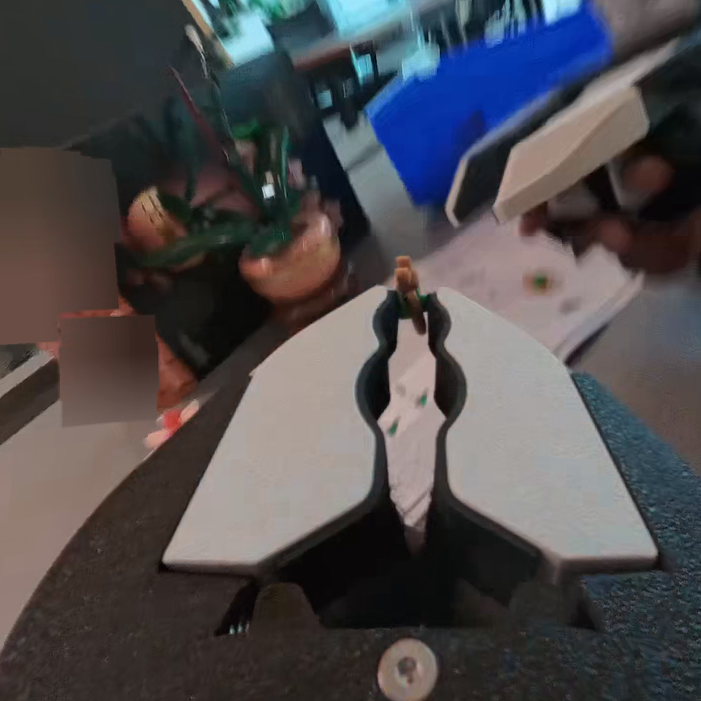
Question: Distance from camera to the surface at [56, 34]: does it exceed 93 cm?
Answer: No.

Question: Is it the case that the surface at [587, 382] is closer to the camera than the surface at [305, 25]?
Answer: Yes.

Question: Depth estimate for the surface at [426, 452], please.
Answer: Around 25.4 cm.

